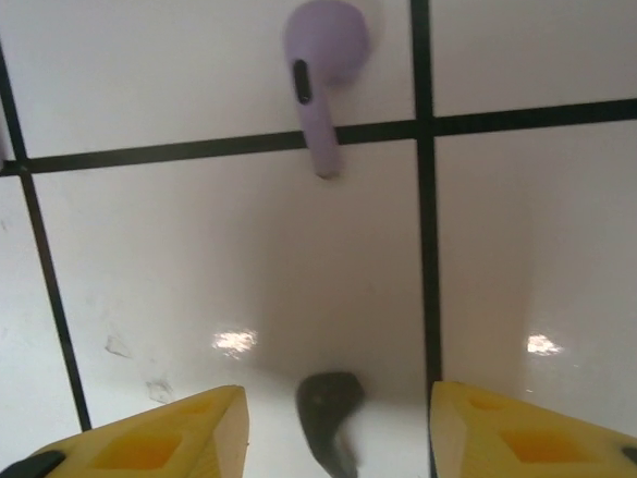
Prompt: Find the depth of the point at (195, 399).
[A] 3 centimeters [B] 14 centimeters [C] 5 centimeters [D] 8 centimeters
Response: D

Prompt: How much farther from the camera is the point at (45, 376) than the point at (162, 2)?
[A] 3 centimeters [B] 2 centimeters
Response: A

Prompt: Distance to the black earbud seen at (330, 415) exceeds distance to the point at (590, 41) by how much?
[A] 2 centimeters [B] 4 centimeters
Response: A

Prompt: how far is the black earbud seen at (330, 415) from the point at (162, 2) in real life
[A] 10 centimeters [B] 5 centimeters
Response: A

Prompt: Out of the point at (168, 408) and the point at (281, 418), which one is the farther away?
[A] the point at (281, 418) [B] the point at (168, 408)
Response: A

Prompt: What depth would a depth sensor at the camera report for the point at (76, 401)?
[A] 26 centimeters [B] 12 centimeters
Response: B

